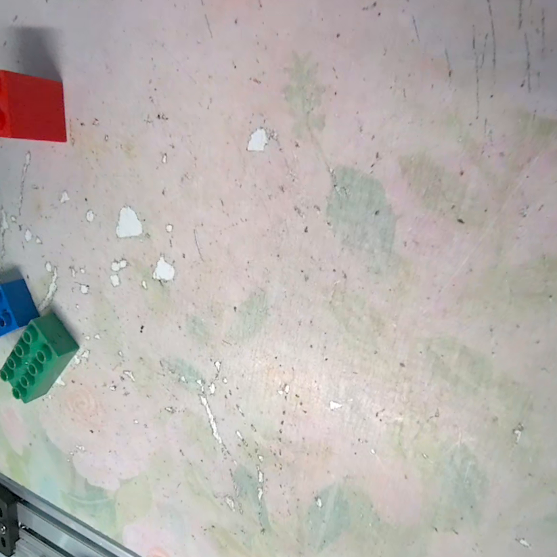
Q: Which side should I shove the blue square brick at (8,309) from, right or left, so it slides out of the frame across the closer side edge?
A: right
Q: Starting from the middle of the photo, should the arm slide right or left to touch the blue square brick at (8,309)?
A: left
